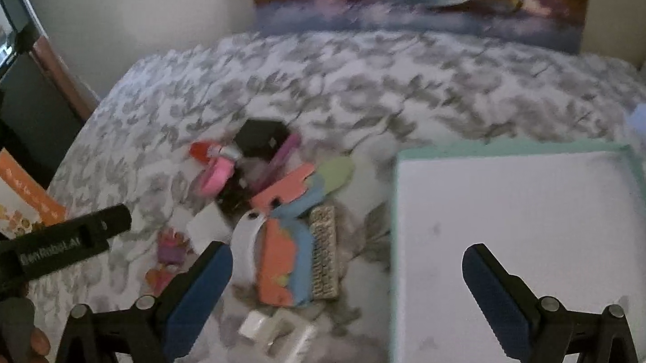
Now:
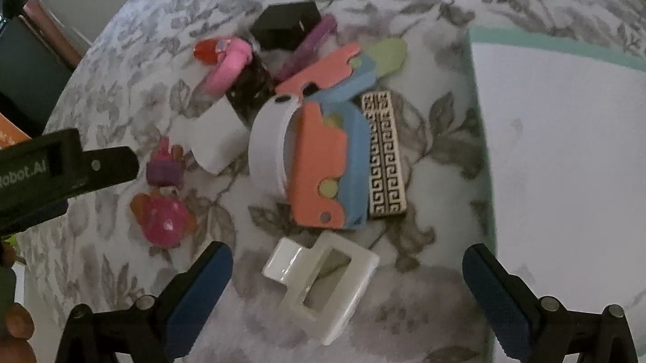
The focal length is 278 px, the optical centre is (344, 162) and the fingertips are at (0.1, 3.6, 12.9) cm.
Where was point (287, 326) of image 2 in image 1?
out of view
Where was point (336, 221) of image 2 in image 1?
[287, 302]
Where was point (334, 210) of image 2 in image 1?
[285, 294]
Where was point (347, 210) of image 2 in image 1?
[294, 295]
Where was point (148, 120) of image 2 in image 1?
[154, 203]
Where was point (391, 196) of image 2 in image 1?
[327, 286]
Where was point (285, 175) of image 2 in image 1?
[255, 268]
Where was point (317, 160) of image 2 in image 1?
[276, 260]
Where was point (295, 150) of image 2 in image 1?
[262, 250]
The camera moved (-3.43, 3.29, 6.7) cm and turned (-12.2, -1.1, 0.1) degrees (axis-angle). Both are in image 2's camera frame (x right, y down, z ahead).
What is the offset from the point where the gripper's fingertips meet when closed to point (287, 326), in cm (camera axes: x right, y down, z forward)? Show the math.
Same point in image 1: out of view, so can't triangulate
Depth ≈ 13.9 cm
Right of the camera ≈ -3.3 cm
Down from the camera ≈ 9.5 cm
Offset = (right, down, depth) - fingertips = (-3.3, 9.5, 13.9) - (0.1, 3.6, 12.9) = (-3.4, 5.9, 1.0) cm
Would the fingertips close on that exact spot? no
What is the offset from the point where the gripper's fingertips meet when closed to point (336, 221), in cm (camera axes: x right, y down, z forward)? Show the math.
Same point in image 1: (287, 302)
Lens distortion: too large to triangulate
Depth ≈ 13.4 cm
Right of the camera = (x - centre x) · depth / focal length = (336 - 344) · 13.4 / 278 = -0.4 cm
Down from the camera = (y - centre y) · depth / focal length = (221 - 162) · 13.4 / 278 = 2.8 cm
Offset = (right, down, depth) - fingertips = (-0.4, 2.8, 13.4) - (0.1, 3.6, 12.9) = (-0.5, -0.8, 0.5) cm
Would the fingertips close on that exact spot? maybe
